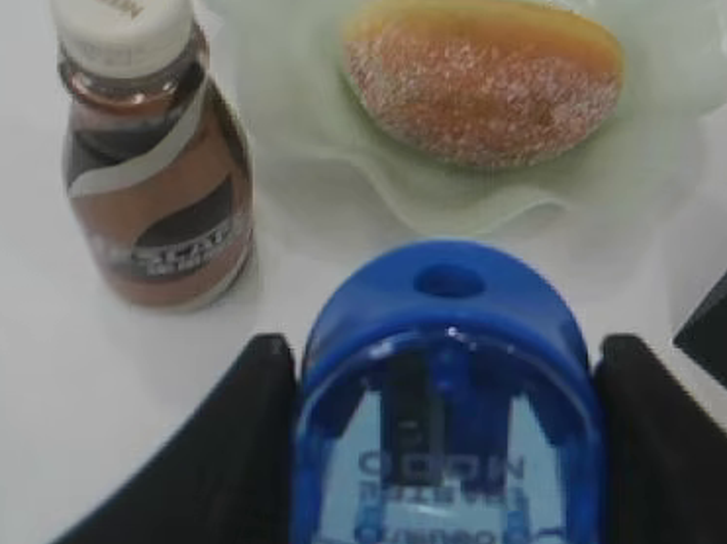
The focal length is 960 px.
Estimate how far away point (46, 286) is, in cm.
36.5
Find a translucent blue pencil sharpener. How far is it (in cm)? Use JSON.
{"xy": [451, 462], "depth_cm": 10.6}
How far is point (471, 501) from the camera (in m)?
0.107
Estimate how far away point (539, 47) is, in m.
0.370
